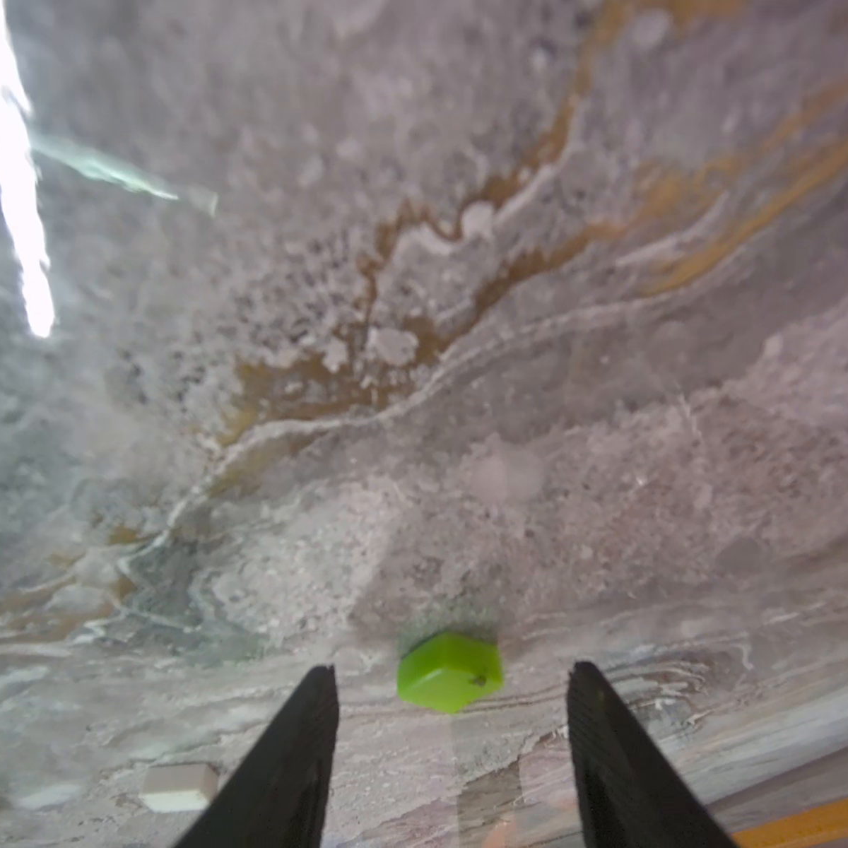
The Euclidean distance from the gripper fingertips to the small green cover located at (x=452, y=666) is 0.005 m.
